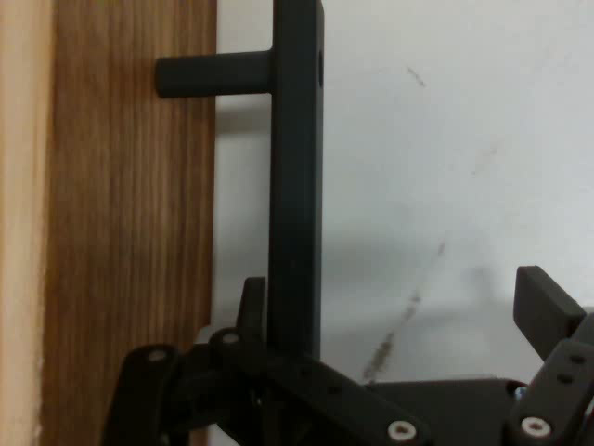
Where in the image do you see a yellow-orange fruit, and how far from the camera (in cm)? I don't see a yellow-orange fruit.
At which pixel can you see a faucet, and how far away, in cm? I can't tell, because I don't see any faucet.
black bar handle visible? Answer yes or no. Yes.
